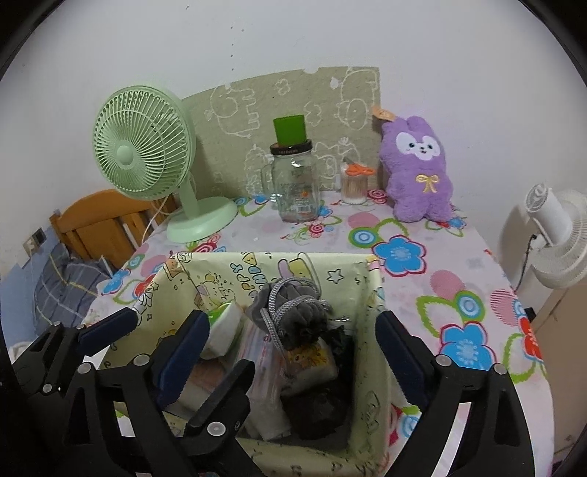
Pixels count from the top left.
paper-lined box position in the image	(367,290)
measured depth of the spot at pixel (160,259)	38.5 cm.
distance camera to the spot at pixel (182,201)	43.4 cm.
